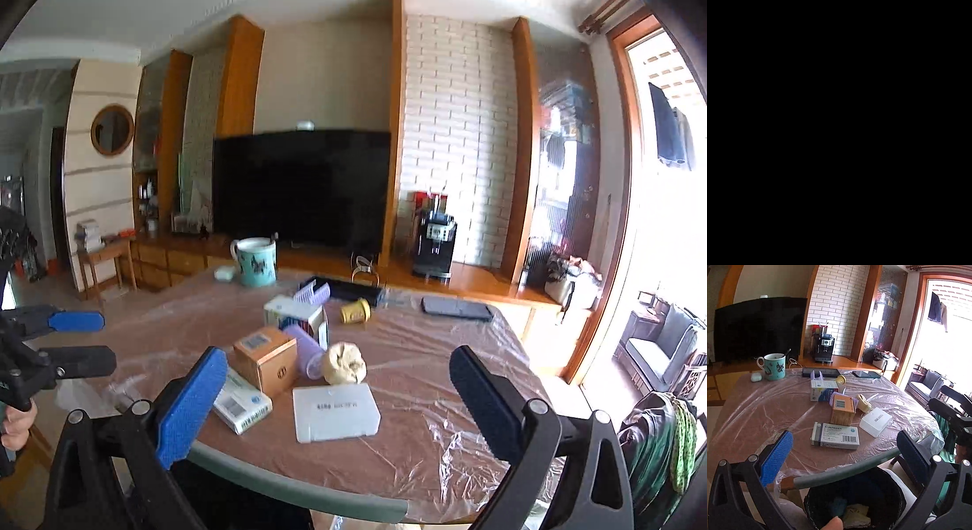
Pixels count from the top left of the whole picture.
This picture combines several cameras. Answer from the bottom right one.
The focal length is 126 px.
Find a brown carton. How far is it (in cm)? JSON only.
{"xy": [842, 410], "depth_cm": 25.1}
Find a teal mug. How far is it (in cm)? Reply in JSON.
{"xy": [774, 367], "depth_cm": 37.5}
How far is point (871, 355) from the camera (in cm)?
185.5
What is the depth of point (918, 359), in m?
2.742
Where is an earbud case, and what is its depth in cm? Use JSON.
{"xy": [756, 377], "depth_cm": 36.9}
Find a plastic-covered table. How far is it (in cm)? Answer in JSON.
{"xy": [764, 412], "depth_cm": 26.8}
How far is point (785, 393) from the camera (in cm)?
35.2
